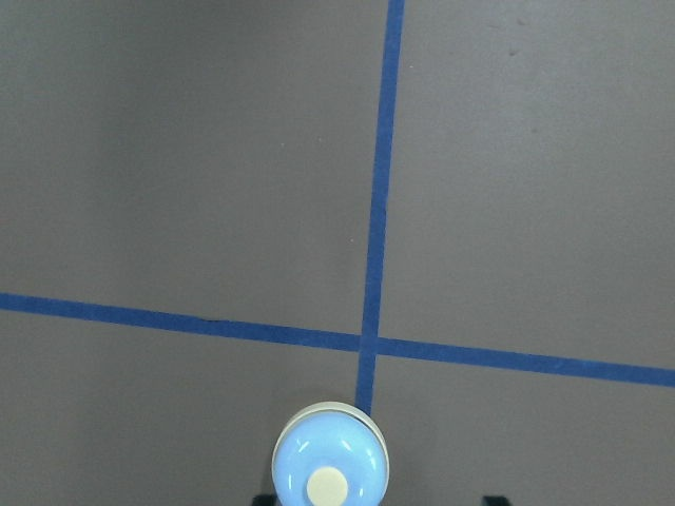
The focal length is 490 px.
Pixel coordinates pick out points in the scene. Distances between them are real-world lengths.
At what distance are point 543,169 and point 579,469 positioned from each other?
0.555 feet

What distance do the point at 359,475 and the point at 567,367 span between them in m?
0.132

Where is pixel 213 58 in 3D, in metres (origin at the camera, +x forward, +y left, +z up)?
(0.296, 0.075, 0.117)

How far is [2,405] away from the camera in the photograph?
0.929ft

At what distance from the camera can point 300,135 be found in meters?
0.289

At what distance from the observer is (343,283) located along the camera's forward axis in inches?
11.06

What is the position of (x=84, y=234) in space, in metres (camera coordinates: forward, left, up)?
(0.289, 0.150, 0.010)

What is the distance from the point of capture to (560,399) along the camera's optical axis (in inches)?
10.66

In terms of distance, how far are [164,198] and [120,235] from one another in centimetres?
3.4

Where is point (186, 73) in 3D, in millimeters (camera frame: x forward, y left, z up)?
(295, 92, 108)

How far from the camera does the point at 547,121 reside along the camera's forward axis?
0.284m

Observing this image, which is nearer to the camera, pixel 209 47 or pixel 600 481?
pixel 600 481

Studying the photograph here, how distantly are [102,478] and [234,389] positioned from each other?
3.55 inches

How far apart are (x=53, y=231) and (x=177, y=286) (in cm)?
8.4

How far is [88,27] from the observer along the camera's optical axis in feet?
0.988

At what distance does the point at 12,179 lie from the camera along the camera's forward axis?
0.969ft

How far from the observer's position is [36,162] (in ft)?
0.969

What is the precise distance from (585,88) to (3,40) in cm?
35.9

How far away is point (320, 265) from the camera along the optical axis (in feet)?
0.926
